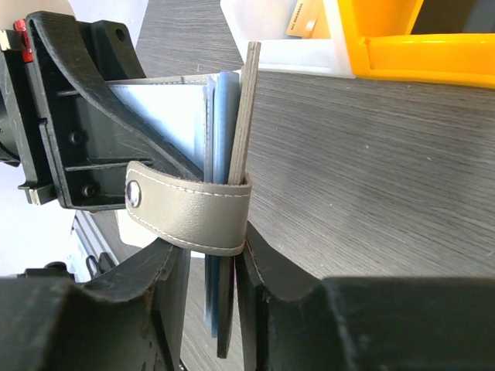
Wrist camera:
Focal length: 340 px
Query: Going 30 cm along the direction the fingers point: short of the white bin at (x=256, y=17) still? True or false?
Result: False
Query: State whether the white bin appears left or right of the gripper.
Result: right
